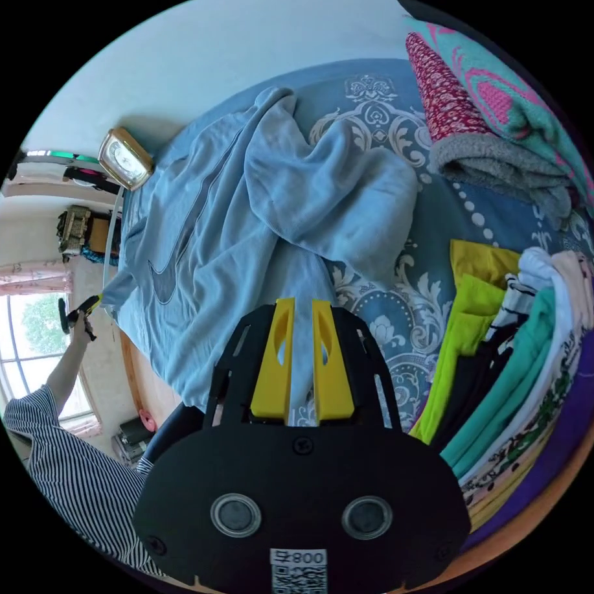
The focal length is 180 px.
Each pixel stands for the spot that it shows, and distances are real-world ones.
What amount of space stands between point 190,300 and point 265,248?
0.308 metres

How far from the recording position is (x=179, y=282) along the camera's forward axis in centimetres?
50.4

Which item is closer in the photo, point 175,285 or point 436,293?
point 436,293

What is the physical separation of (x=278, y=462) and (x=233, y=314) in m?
0.387

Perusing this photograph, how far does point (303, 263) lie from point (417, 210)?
0.215 m

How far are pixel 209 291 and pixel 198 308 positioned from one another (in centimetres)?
7.3

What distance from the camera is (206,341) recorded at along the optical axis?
44.9 cm

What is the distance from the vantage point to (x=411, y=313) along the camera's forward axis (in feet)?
0.796

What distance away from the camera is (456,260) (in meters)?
0.194

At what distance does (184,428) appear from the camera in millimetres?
442

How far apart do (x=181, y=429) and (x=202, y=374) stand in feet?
0.791

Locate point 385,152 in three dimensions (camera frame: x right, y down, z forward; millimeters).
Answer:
(152, -257, 237)

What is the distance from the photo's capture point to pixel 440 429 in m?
0.154

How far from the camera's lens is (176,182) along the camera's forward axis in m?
0.538

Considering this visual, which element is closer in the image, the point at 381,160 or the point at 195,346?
the point at 381,160

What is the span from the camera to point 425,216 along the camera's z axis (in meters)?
0.227

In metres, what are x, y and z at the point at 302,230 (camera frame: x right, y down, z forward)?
(0.008, -0.114, 0.298)

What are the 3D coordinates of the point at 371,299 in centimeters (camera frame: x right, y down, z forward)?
(11.7, 0.3, 26.8)

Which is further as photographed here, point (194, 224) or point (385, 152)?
point (194, 224)

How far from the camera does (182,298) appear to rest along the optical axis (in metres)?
0.499

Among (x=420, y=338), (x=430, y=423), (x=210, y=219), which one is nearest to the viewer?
(x=430, y=423)

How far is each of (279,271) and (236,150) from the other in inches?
14.72

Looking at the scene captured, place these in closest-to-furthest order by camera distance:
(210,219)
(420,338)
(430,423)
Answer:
(430,423) < (420,338) < (210,219)
